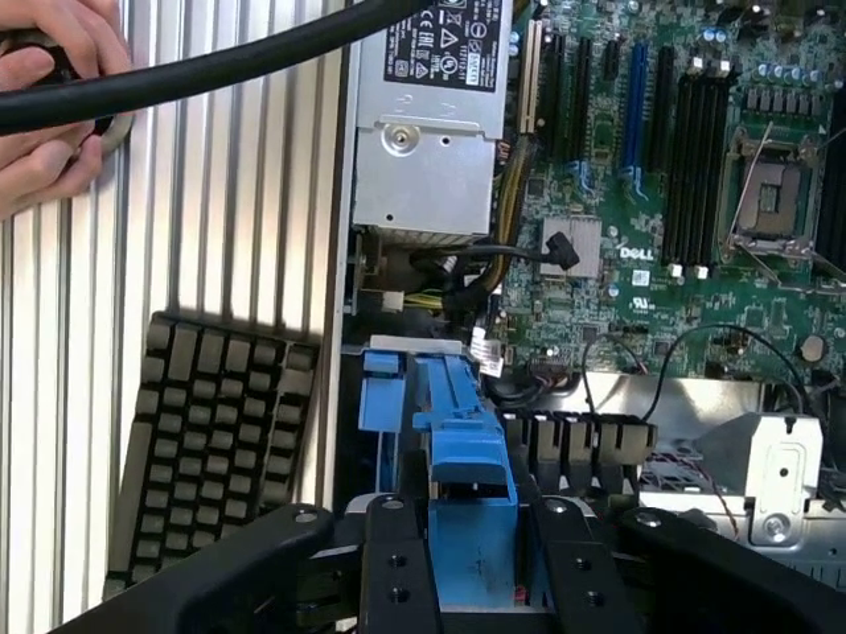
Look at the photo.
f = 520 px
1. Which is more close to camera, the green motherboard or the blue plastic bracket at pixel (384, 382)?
The blue plastic bracket
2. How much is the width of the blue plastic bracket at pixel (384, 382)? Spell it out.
Two centimetres
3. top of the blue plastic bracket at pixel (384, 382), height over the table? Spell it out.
Sixteen centimetres
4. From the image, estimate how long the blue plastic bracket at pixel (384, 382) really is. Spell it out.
Four centimetres
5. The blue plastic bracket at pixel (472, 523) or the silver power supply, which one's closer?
The blue plastic bracket
